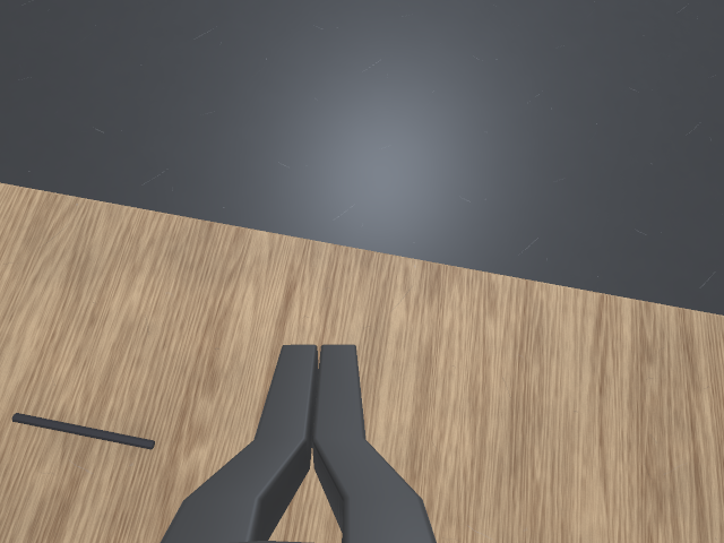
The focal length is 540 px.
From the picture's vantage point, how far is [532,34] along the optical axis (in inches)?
52.91

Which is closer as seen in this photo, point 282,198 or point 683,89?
point 282,198

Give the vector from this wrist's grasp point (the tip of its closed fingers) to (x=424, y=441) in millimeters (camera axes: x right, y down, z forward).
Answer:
(48, 82, 200)

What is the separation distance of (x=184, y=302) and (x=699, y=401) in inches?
13.43

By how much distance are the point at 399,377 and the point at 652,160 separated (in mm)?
1153

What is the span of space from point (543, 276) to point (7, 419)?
3.227 ft

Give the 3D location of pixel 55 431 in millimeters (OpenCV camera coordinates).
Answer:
(-175, 92, 308)

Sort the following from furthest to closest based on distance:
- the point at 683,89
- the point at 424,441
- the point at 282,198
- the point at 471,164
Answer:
the point at 683,89
the point at 471,164
the point at 282,198
the point at 424,441

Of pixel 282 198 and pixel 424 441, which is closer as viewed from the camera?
pixel 424 441

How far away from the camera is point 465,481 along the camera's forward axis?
12.65 inches

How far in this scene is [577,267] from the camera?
111.9 centimetres

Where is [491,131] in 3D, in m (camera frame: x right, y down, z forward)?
(0.294, -0.317, 1.223)

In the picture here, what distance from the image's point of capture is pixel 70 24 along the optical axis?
1.212 metres

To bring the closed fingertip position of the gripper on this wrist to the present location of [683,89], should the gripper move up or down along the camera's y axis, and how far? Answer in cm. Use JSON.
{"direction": "up", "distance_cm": 46.8}

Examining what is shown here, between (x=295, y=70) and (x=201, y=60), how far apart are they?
210 millimetres

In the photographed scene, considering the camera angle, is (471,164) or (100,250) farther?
(471,164)

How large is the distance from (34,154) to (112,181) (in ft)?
0.553

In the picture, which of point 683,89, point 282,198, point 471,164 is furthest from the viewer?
point 683,89

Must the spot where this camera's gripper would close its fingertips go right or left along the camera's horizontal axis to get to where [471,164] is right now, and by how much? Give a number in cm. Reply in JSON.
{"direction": "right", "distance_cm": 25.0}

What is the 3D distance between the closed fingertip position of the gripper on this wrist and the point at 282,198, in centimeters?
100.7

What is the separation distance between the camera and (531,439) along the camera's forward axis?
0.334 m

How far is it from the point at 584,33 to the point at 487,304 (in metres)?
1.272

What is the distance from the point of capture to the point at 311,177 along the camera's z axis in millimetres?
1133

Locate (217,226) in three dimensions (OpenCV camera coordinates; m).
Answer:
(-0.097, -0.030, 0.364)

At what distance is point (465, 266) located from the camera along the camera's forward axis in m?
1.094

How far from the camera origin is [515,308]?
36.5 cm

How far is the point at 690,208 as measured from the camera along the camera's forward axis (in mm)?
1202
